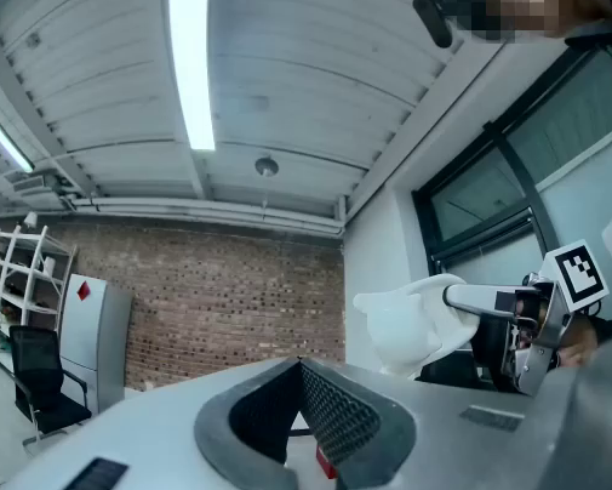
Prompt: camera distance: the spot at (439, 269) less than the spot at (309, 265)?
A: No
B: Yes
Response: B

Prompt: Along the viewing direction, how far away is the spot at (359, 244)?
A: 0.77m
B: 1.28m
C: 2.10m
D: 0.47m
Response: C

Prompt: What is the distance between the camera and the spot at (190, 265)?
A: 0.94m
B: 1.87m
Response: B

